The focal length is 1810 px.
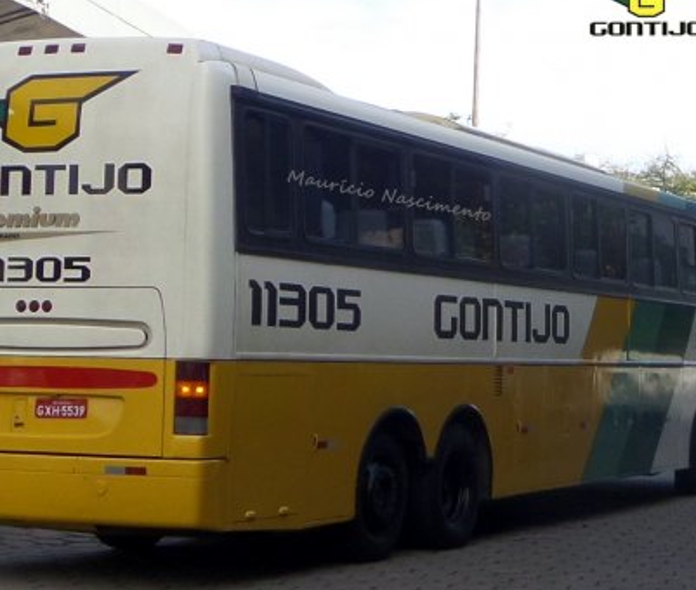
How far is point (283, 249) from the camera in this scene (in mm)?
11220

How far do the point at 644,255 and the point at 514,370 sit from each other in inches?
140

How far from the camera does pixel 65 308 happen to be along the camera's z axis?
10.8 metres

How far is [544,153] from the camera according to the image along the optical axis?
15.8 metres

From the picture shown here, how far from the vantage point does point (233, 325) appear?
10.7 meters

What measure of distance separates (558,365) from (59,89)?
604 centimetres

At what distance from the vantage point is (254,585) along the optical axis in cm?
1107

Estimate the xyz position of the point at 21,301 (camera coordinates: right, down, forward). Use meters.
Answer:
(-1.97, 0.04, 10.89)

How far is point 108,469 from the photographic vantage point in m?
10.5

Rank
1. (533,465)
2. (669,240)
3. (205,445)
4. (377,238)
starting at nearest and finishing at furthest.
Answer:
(205,445), (377,238), (533,465), (669,240)

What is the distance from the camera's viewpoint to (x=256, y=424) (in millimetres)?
10886

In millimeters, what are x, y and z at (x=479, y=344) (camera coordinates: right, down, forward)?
(1015, 380, 13908)

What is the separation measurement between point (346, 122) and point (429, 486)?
275 cm

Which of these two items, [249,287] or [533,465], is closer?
[249,287]

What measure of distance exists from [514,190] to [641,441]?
4041mm

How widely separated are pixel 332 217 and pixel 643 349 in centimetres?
651

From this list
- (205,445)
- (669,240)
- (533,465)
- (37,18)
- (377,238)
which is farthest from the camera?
(37,18)

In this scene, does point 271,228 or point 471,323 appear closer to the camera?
point 271,228

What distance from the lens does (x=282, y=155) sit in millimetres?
11327

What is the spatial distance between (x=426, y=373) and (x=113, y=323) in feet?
10.2

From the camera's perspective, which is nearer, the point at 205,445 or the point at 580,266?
the point at 205,445

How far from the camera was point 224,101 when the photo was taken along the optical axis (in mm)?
10757

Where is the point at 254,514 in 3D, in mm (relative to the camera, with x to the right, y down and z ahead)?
(-562, 1315, 10833)
